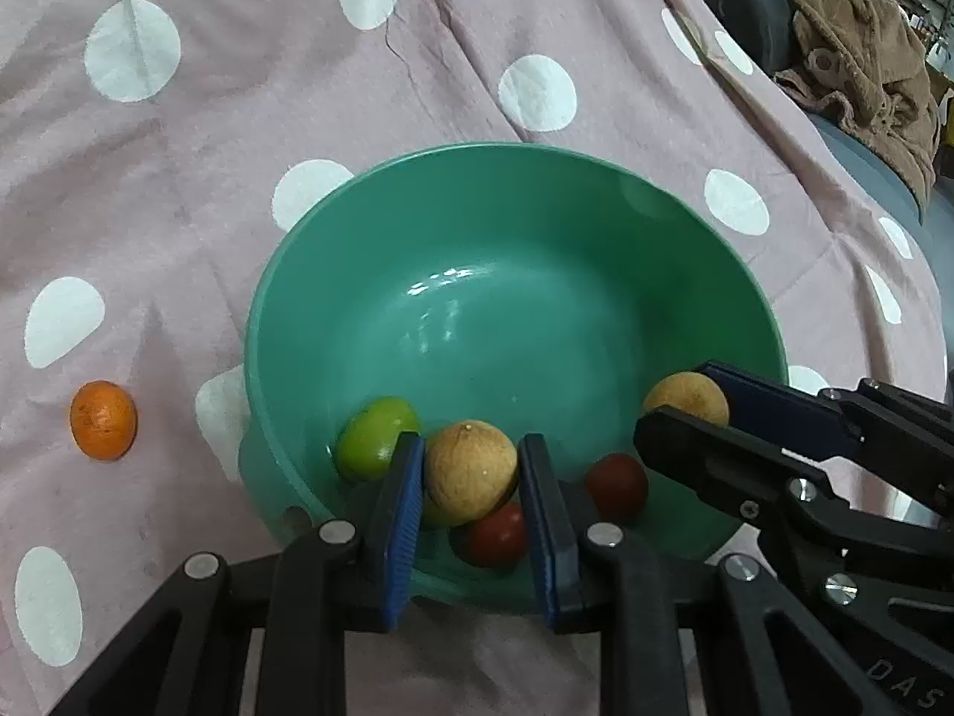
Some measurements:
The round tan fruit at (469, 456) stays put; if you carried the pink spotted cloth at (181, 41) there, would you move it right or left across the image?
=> right
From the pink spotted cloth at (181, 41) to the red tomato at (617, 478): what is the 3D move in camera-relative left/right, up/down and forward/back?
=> right by 9.6 in / down by 9.5 in / back by 1.0 in
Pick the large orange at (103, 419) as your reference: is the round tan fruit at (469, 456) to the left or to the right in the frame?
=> right
